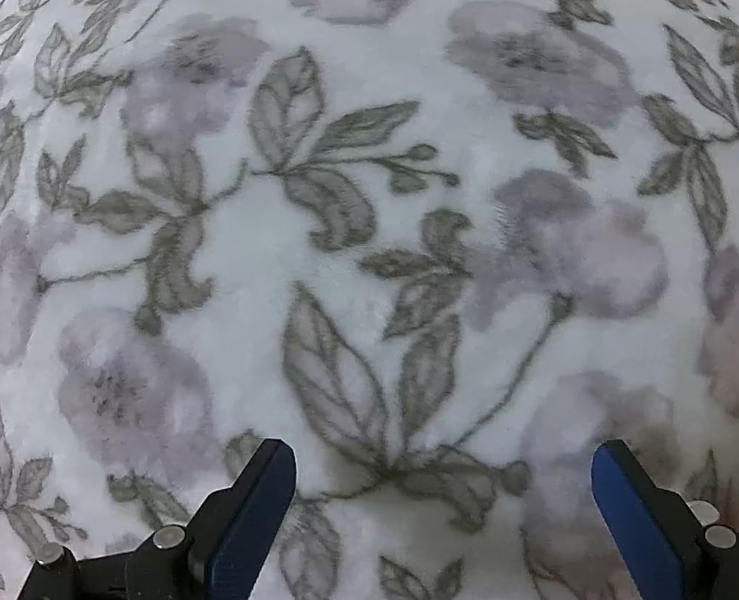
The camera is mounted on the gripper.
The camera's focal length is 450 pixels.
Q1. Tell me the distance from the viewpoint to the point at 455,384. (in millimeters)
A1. The camera is 133 millimeters from the point at 455,384.

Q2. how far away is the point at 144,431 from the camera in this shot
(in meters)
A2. Its depth is about 0.138 meters.

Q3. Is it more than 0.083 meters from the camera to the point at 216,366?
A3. Yes

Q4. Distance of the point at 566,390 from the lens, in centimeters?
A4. Approximately 13.0 centimeters.

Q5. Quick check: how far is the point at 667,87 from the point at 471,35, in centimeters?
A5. The distance is about 8.2 centimeters.

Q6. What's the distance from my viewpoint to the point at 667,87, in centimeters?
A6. 13.8 centimeters from the camera.

